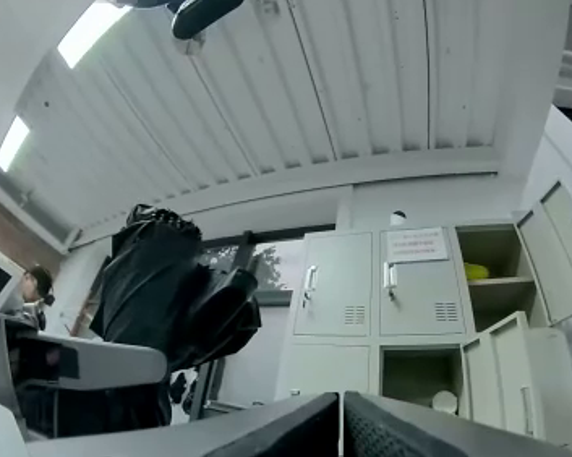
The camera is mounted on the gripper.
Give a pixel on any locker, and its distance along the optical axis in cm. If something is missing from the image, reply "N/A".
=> (x=423, y=376), 79.7 cm
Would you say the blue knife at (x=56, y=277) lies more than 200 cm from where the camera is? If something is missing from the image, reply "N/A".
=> N/A
